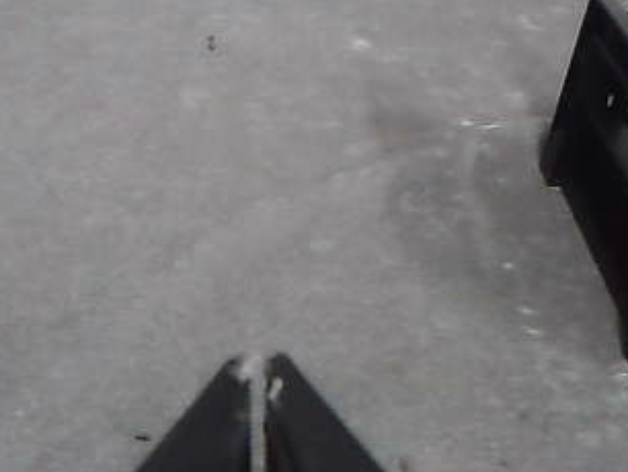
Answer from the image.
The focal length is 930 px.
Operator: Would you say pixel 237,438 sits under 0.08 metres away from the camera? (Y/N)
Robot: N
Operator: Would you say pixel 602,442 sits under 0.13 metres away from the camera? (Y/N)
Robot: N
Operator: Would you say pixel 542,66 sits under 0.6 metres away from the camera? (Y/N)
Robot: Y
